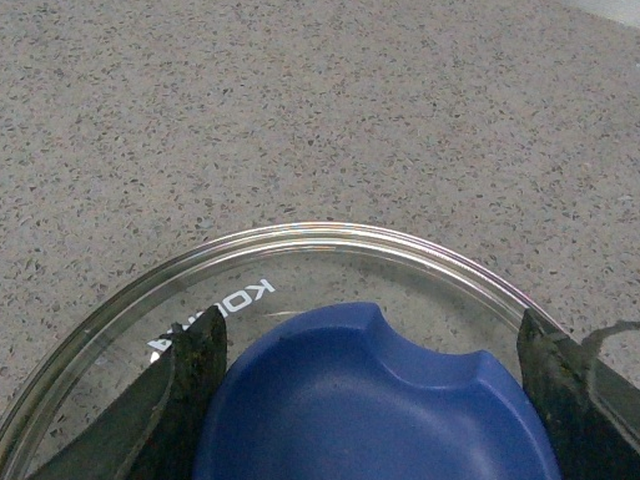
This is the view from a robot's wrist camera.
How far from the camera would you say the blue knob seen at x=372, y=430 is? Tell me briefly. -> Around 8.7 cm.
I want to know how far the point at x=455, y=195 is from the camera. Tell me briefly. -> About 21.4 cm from the camera.
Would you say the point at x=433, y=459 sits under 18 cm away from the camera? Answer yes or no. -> yes
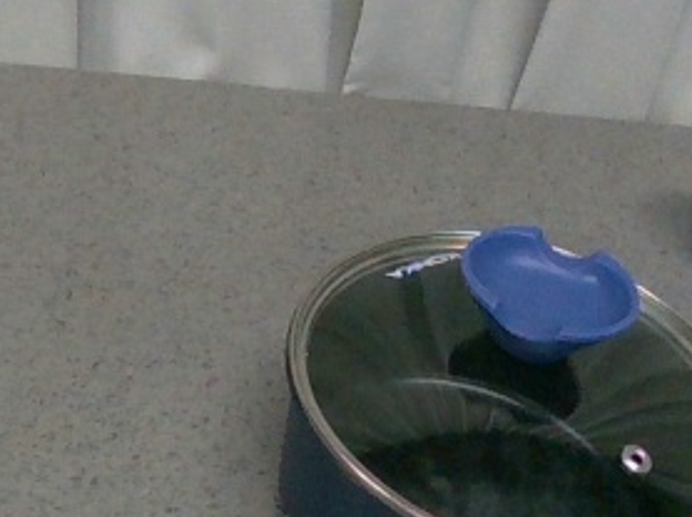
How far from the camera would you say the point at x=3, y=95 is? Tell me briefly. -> Around 67.0 cm.
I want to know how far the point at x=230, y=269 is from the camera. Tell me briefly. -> About 55.5 cm from the camera.
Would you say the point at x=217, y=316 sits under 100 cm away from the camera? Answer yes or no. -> yes
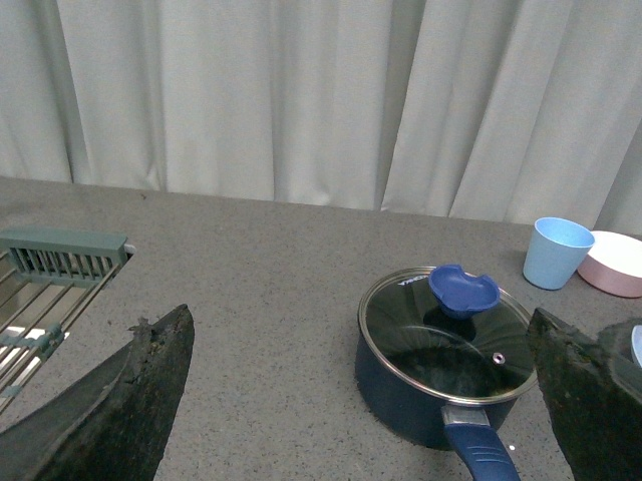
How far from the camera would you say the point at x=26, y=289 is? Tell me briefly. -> Around 60.3 cm.
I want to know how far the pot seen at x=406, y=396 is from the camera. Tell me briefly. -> About 33.0 cm from the camera.
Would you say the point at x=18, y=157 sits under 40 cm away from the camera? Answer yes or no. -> no
